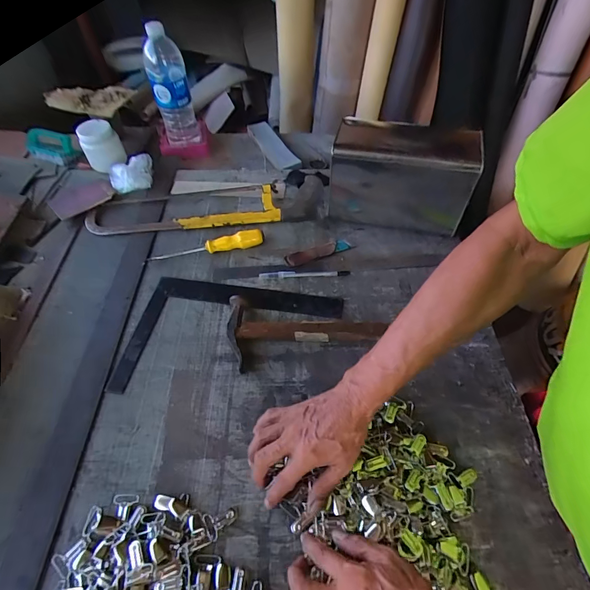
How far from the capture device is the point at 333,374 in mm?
521

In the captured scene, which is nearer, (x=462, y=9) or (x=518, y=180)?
(x=518, y=180)

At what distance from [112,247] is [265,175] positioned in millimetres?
356

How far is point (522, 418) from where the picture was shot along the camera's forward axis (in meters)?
0.477

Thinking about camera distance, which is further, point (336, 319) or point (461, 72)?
point (461, 72)

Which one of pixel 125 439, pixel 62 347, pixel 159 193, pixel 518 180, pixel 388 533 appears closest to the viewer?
pixel 518 180

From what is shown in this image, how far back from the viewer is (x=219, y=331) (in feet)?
1.861

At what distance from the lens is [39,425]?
489mm

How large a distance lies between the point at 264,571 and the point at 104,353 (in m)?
0.359

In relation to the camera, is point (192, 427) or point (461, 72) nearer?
point (192, 427)

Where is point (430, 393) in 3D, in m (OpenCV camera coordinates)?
(0.184, 0.133, 0.498)

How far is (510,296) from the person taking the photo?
36.1 cm

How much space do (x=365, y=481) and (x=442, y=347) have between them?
0.175 metres

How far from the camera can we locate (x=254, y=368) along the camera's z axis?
530 mm

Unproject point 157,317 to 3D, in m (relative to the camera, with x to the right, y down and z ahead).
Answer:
(-0.218, 0.036, 0.585)

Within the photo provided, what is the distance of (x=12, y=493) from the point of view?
0.437m

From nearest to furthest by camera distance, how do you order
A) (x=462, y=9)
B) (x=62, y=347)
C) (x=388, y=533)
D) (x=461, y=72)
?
(x=388, y=533) → (x=62, y=347) → (x=462, y=9) → (x=461, y=72)

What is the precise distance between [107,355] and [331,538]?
0.388 m

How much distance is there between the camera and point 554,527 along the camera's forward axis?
0.402 m

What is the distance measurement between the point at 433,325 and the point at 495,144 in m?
1.282

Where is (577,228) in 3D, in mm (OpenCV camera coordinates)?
(214, -51, 279)

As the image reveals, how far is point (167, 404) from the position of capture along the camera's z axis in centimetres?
49.6

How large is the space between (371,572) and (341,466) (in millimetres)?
92
